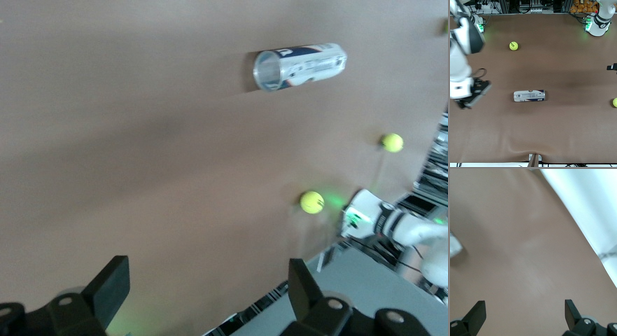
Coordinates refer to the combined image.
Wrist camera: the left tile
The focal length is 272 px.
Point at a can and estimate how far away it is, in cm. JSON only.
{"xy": [300, 66], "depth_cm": 52.1}
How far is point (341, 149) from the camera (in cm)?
87.6
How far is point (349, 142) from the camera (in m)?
0.891
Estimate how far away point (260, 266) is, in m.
0.853
